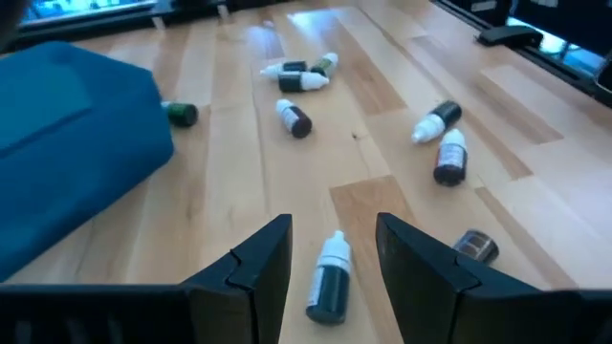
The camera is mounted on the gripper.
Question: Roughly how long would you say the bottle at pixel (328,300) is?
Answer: It's 1.9 inches long.

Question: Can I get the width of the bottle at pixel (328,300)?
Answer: That'd be about 0.6 inches.

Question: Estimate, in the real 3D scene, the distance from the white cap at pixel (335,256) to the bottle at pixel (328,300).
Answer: Estimated: 0.9 inches.

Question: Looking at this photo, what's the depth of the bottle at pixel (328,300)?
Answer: The camera is 5.6 inches from the bottle at pixel (328,300).

